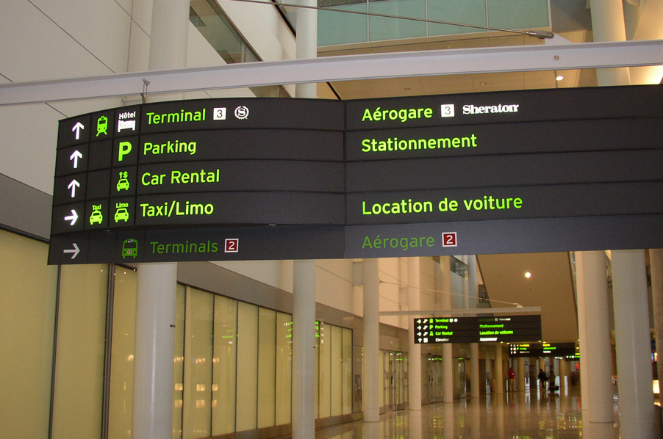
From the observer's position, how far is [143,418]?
9.63m

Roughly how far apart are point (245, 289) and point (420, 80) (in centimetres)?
833

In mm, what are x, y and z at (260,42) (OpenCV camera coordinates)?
(-1914, -4792, 18279)

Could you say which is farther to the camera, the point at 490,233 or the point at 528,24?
the point at 528,24

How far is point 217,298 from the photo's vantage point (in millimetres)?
15259

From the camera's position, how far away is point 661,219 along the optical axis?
581 cm

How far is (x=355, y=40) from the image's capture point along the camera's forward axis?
19.7m

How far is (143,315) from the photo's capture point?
386 inches

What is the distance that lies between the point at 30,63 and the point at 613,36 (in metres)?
12.1

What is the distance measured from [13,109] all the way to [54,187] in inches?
99.6

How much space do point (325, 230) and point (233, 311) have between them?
10.3 meters

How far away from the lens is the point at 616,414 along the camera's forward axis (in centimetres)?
2795

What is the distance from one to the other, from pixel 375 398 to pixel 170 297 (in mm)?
16572

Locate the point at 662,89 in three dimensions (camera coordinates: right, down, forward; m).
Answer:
(3.05, -1.20, 6.18)

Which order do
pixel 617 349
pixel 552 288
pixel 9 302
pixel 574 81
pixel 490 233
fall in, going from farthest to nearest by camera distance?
pixel 552 288, pixel 574 81, pixel 617 349, pixel 9 302, pixel 490 233

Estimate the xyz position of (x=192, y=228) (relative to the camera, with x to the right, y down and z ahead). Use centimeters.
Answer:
(-128, 8, 631)

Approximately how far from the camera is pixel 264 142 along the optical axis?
6.36 meters

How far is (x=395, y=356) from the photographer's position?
1308 inches

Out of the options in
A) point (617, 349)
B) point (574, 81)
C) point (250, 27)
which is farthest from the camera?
point (574, 81)

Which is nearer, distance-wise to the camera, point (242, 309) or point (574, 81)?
point (242, 309)

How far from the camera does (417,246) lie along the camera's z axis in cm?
596

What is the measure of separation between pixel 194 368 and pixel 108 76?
28.7 ft

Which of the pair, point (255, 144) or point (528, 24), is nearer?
point (255, 144)
